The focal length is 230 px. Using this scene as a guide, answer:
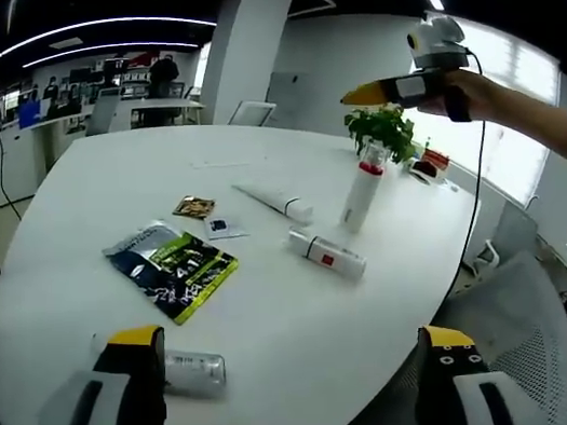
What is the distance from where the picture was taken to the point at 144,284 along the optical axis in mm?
216

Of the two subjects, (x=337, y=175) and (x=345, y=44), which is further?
(x=345, y=44)

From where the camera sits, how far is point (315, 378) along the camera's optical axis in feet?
0.558

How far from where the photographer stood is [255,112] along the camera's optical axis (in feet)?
4.416

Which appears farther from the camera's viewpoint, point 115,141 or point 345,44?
point 345,44

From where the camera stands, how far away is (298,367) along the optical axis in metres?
0.179

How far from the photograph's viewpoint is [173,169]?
1.663 ft

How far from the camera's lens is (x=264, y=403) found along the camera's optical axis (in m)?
0.140

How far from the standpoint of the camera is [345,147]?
126.6cm

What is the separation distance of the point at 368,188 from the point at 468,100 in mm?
227

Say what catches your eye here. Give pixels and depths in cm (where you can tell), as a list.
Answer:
- potted plant [378, 132]: 94.6 cm
- mesh office chair [503, 326]

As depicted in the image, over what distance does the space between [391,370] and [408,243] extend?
1.023ft

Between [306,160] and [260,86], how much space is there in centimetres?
255.8

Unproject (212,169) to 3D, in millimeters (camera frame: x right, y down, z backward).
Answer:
(-178, -108, -546)

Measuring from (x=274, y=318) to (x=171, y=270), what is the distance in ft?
0.446

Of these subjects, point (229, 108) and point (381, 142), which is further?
point (229, 108)

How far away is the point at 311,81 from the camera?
2997 millimetres

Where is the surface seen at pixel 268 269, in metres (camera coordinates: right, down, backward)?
(-0.020, 0.074, -0.291)
